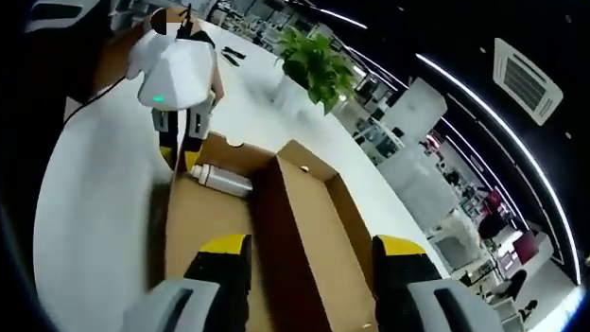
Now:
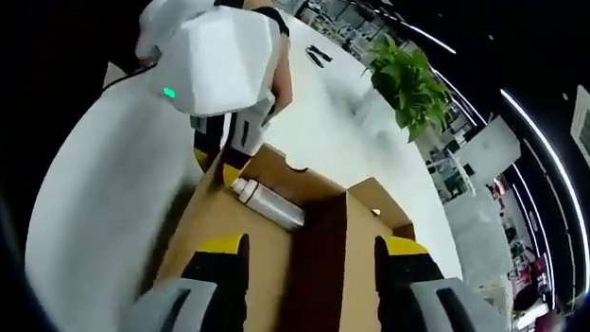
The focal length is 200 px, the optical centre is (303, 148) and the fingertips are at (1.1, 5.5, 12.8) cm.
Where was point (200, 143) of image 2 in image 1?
[165, 140]
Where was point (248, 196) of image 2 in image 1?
[205, 177]
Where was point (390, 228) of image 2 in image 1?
[322, 180]
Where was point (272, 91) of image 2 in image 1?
[212, 89]
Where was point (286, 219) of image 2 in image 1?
[241, 189]
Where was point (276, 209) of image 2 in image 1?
[229, 182]
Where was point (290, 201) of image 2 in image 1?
[238, 174]
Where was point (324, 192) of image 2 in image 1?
[263, 160]
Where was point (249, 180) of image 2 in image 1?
[202, 164]
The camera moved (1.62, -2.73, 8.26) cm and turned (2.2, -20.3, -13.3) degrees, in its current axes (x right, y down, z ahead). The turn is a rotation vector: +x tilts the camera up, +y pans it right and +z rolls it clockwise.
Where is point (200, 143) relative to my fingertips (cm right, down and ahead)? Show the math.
In image 1: (165, 140)
Lens distortion: too large to triangulate
Estimated depth ≈ 19.3 cm
Right of the camera ≈ -10.9 cm
Down from the camera ≈ -0.6 cm
Offset = (right, down, depth) - fingertips = (-10.9, -0.6, 19.3) - (1.1, 5.5, 12.8) = (-12.0, -6.1, 6.5) cm
Between the fingers? no
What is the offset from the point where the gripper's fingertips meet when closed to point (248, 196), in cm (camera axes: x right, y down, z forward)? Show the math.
In image 1: (205, 177)
Lens distortion: too large to triangulate
Estimated depth ≈ 23.7 cm
Right of the camera ≈ -6.8 cm
Down from the camera ≈ 5.9 cm
Offset = (right, down, depth) - fingertips = (-6.8, 5.9, 23.7) - (1.1, 5.5, 12.8) = (-7.9, 0.4, 10.9) cm
Between the fingers? no
